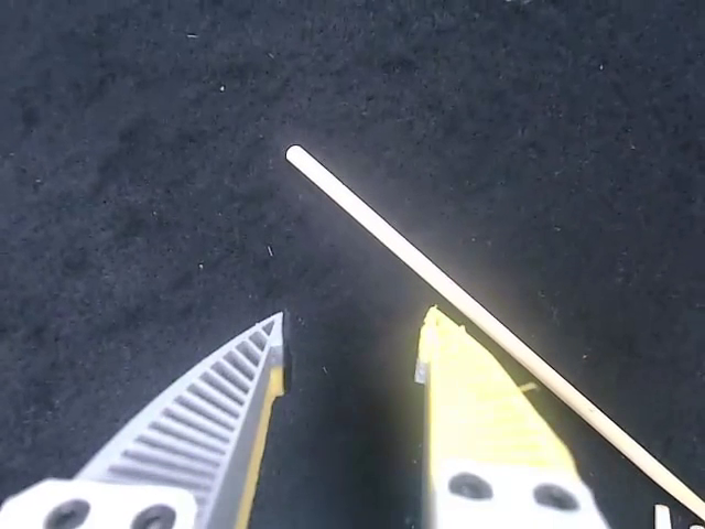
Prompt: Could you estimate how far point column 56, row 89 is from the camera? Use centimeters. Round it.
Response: Depth: 15 centimeters.

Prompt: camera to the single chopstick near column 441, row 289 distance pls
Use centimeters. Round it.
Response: Close to 16 centimeters.

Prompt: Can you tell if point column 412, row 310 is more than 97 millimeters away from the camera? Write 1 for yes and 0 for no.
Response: 1

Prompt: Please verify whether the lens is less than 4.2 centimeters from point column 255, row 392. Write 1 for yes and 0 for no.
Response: 0

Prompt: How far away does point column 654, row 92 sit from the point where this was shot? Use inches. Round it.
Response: Approximately 7 inches.

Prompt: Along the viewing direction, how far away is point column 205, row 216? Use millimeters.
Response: That's 151 millimeters.

